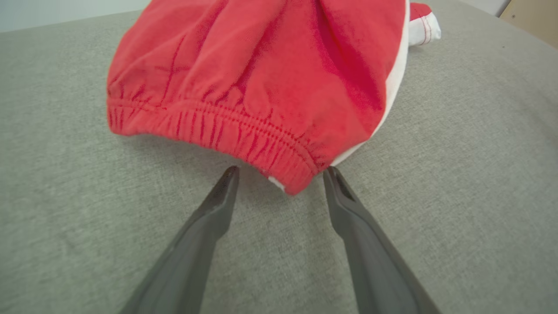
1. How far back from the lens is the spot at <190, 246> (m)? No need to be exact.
Maybe 0.06 m.
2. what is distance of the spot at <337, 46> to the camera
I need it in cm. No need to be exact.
It's roughly 12 cm from the lens.
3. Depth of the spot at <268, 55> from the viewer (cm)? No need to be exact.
The spot at <268, 55> sits about 9 cm away.
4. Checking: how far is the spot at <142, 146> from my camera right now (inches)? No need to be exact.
4 in or so.
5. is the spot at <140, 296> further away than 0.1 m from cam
nope
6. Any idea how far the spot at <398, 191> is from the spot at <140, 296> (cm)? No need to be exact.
roughly 12 cm
